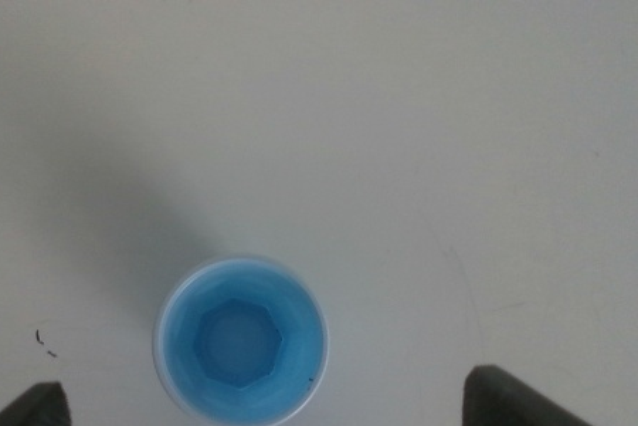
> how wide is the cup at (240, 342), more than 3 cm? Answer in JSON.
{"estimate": true}
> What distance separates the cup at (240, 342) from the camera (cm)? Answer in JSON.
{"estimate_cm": 34.0}
